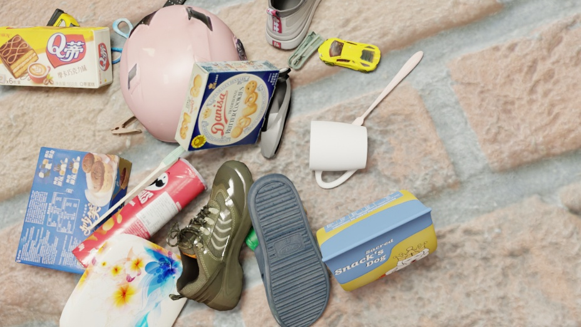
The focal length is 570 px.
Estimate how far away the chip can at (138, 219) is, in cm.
94.2
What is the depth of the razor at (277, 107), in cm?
98.5
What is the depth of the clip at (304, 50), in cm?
101.8
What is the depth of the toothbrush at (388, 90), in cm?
96.9
